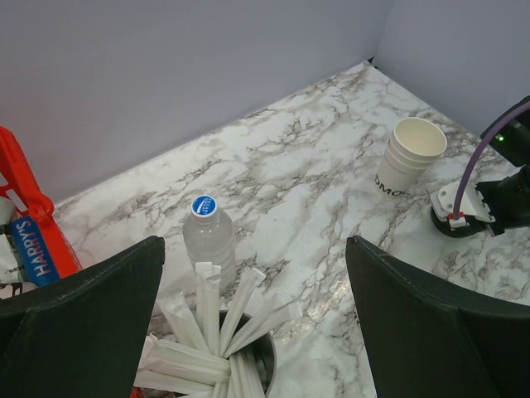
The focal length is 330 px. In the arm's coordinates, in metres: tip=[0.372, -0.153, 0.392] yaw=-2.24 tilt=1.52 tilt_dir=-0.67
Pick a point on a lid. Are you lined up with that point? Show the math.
Lid: at (204, 205)
Where the gripper would land, going straight down: (248, 359)
Offset right in the picture ≈ -0.053 m
Offset up in the picture ≈ 0.136 m
Picture right, in the arm's axes = (cos(yaw), sin(yaw)) = (cos(-2.24), sin(-2.24)) = (-0.620, -0.784)
Picture up, in the arm's axes = (-sin(yaw), cos(yaw)) = (0.784, -0.620)
Move = offset right · picture right + offset up · picture up = -0.053 · (-0.620, -0.784) + 0.136 · (0.784, -0.620) = (0.139, -0.043) m
New position = tip + move = (0.372, -0.153) + (0.139, -0.043) = (0.511, -0.196) m
Distance to move = √(0.139² + (-0.043)²) = 0.145 m
Lined up (within 0.02 m)? 0.145 ≥ 0.02, so no
